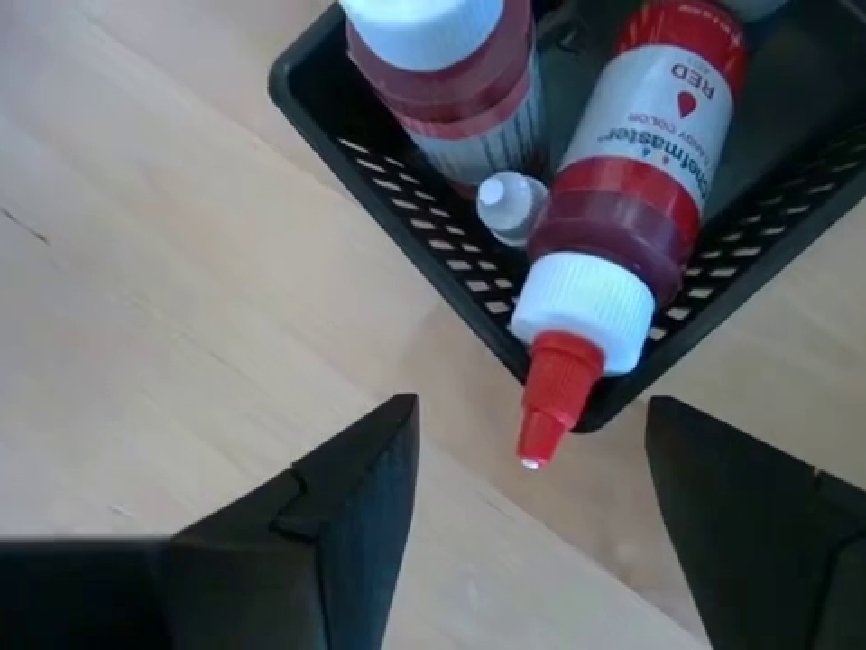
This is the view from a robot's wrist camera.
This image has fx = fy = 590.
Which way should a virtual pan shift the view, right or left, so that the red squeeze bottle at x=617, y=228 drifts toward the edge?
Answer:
left
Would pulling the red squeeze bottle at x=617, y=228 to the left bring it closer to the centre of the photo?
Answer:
yes
